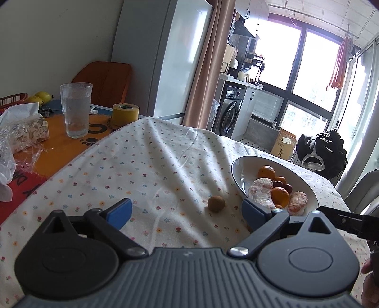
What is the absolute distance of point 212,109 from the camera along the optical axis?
5.009 ft

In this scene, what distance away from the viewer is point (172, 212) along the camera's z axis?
249 mm

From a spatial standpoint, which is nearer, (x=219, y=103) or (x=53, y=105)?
(x=53, y=105)

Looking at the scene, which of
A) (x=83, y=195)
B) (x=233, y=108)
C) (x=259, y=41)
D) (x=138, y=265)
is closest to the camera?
(x=138, y=265)

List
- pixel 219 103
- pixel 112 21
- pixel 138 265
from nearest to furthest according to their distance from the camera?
pixel 138 265 < pixel 112 21 < pixel 219 103

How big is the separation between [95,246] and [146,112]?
3.345 ft

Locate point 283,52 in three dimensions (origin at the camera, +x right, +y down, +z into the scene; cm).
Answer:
(152.0, -166.6, 212.2)

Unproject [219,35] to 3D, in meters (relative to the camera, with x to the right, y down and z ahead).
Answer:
(0.228, -0.880, 1.031)

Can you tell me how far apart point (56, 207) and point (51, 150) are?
0.567 ft

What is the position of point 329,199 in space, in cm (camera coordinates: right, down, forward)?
(39.7, 11.7, 36.5)

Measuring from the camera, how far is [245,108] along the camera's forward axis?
2.322m

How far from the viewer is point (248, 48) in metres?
2.397

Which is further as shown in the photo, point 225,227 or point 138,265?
point 225,227

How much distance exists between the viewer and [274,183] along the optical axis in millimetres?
341

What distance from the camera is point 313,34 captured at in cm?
166.5

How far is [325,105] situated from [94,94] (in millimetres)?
2888

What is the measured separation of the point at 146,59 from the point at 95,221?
104.6cm

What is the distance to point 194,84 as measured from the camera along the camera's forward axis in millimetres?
1163

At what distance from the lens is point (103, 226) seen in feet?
0.244

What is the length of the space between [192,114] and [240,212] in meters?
1.084

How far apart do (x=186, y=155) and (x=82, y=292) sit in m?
0.376

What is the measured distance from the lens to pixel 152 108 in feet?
3.222

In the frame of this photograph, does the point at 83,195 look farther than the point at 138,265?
Yes
